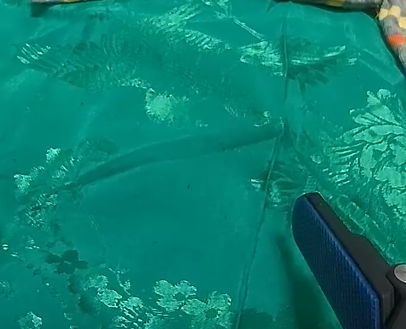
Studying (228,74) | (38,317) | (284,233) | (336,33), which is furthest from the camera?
(336,33)

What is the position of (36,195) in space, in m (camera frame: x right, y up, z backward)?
(-0.059, -0.013, -0.122)

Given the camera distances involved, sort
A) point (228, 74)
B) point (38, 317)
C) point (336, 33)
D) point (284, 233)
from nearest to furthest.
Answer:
point (38, 317), point (284, 233), point (228, 74), point (336, 33)

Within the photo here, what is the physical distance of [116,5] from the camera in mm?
185

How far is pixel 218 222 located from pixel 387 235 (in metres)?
0.070

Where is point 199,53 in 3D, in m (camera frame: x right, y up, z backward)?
(-0.001, 0.053, -0.171)

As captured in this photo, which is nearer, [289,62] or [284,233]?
[284,233]

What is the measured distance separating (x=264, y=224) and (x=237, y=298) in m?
0.029

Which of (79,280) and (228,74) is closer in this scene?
(79,280)

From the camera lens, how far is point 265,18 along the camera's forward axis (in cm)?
19.4

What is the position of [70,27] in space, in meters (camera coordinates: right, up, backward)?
(-0.069, 0.072, -0.172)

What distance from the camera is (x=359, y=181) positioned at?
145 millimetres

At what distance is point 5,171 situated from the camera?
0.407 feet

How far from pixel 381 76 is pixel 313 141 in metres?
0.068

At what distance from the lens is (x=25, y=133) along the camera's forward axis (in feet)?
0.440

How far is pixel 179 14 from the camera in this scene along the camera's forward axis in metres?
0.186

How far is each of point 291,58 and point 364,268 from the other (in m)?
0.126

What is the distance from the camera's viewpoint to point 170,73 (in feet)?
0.535

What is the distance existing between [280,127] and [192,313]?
84mm

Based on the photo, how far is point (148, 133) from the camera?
14.4cm

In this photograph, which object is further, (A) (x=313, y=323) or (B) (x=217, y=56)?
(B) (x=217, y=56)

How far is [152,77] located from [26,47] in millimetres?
68

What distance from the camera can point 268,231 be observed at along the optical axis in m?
0.130
